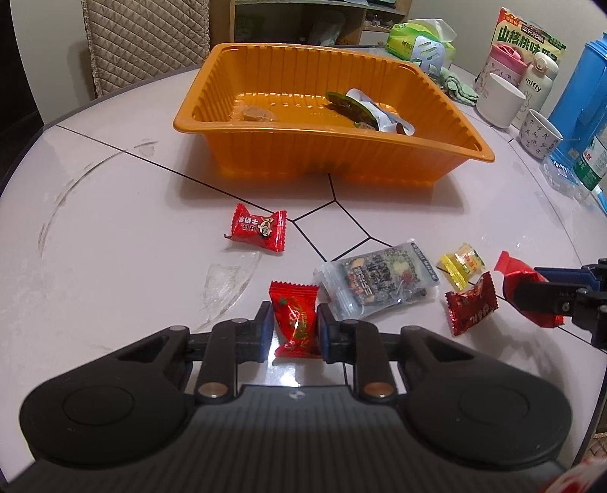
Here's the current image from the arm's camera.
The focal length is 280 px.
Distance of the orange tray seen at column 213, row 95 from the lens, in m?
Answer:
0.234 m, roughly.
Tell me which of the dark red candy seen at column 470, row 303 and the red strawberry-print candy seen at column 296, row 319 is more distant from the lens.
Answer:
Probably the dark red candy.
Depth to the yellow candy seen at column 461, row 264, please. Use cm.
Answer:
The camera is 20.5 cm from the yellow candy seen at column 461, row 264.
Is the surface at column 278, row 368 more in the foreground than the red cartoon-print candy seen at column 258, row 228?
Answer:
Yes.
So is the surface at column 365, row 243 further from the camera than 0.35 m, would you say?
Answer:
No.
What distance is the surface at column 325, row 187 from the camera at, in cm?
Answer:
25.0 cm from the camera.
